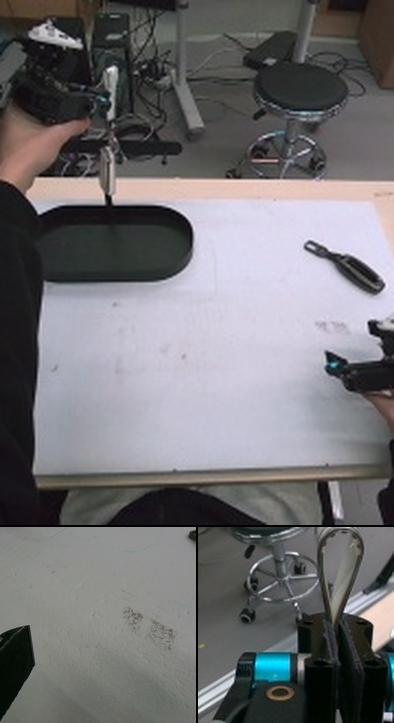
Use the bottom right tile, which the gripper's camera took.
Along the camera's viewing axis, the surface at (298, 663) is 0.1 metres out.
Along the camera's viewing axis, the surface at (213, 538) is 1.9 metres out.
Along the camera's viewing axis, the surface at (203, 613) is 1.5 metres out.
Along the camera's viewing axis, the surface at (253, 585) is 1.5 metres out.
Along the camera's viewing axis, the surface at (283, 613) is 1.4 metres out.
